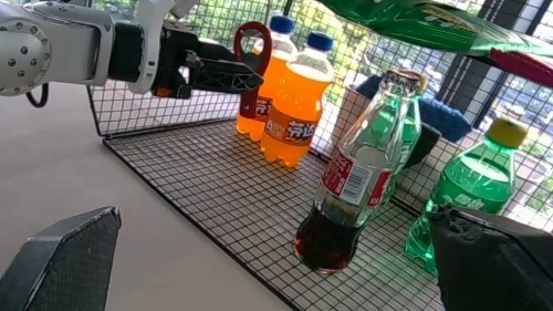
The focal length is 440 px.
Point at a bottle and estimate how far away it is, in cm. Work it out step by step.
Pixel: (295, 109)
Opposite edges: (279, 159), (321, 34)
Span in pixels = √((321 − 279)² + (159 − 34)²) = 132 px
True span ≈ 14.6 cm
Distance = focal length × true span ÷ span in pixels = 440 × 14.6 ÷ 132 = 48.7 cm
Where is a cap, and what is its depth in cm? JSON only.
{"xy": [504, 131], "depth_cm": 35.8}
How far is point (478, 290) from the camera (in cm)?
7.7
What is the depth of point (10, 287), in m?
0.064
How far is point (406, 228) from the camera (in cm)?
47.0
